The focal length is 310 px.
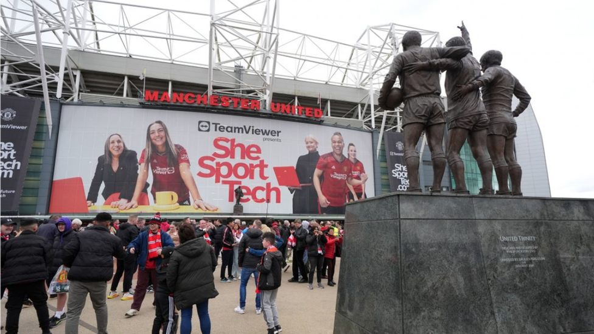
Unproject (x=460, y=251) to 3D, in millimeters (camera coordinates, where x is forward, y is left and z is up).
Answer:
(3973, -2066, -1069)

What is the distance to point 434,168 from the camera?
5.21 meters

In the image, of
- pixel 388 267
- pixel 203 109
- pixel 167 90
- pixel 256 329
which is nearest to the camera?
pixel 388 267

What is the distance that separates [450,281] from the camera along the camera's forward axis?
380cm

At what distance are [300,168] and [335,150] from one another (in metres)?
3.92

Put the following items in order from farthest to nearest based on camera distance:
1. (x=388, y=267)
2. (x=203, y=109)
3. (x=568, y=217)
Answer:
1. (x=203, y=109)
2. (x=568, y=217)
3. (x=388, y=267)

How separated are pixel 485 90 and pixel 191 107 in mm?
23669

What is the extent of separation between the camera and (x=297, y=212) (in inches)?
1068

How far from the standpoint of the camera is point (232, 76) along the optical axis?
27.2 m

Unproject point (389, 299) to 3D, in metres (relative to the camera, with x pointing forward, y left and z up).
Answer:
(3.76, -1.11, -1.59)

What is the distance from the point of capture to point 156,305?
16.4 ft

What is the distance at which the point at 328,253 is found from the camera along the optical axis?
1022 cm

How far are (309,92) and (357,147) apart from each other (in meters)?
8.47

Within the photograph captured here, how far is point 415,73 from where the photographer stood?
506cm

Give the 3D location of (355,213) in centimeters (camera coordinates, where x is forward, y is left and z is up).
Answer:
(498, -92, -73)

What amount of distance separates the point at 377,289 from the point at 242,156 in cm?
2332

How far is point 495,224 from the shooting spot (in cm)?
429

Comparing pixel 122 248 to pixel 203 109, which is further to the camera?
pixel 203 109

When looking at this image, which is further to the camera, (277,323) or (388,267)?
(277,323)

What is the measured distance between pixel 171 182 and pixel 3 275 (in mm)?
20271

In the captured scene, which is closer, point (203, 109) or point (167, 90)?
point (203, 109)

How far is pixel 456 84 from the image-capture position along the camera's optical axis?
549cm

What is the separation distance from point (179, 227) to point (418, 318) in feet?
11.4
